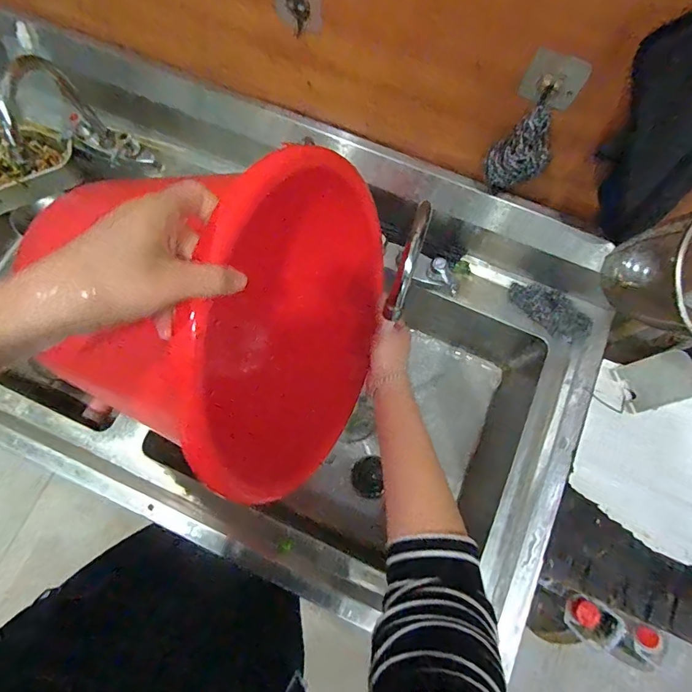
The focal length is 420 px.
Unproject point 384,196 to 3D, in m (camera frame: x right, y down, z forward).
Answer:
(0.056, -0.219, 0.618)

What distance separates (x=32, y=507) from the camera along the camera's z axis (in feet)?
3.955

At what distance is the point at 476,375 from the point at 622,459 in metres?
0.278

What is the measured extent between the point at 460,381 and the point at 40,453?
2.240 ft

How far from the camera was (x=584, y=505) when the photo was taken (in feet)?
1.907

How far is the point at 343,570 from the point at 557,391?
39.4cm

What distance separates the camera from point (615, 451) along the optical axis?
593 millimetres

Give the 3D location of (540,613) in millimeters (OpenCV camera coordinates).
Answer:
(436, 601, 952)

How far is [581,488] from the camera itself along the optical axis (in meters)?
0.585

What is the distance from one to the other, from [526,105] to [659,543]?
0.572 metres

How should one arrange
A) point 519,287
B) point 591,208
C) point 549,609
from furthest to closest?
point 549,609 → point 519,287 → point 591,208

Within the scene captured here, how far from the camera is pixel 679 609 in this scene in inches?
21.36

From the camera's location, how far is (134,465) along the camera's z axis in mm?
593

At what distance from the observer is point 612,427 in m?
0.601

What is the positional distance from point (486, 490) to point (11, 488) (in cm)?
131.6

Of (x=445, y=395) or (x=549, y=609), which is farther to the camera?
(x=549, y=609)

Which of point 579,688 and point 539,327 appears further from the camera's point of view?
point 579,688

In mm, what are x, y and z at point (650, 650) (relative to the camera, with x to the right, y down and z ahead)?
(681, 681, 947)

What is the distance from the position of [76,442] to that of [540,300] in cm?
70.7

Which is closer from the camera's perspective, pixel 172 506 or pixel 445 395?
pixel 172 506

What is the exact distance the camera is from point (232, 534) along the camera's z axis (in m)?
0.589

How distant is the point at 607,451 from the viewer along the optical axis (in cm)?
59.4

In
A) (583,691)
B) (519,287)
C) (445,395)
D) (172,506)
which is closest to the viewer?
(172,506)
